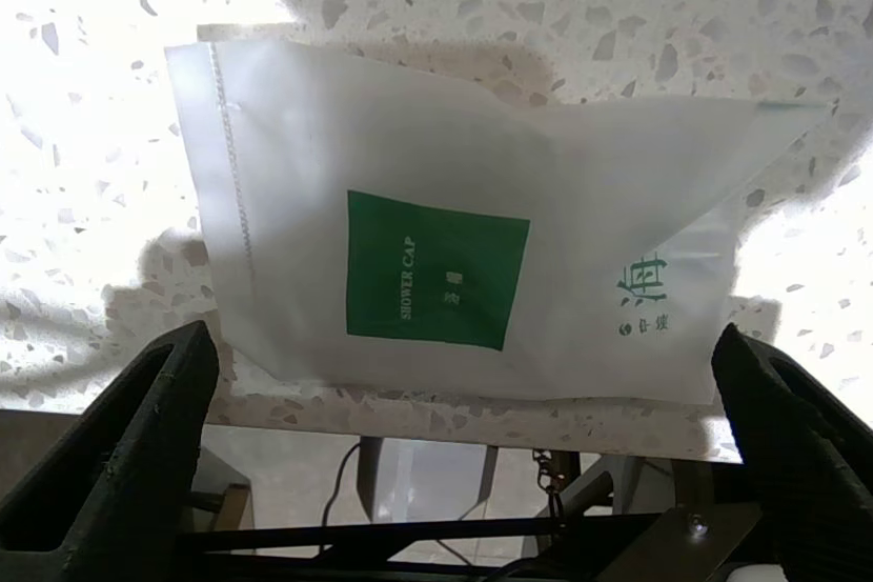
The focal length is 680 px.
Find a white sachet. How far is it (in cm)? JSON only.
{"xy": [464, 226], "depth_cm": 12.0}
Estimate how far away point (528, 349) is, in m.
0.135
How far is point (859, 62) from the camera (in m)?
0.111
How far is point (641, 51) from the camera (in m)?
0.110
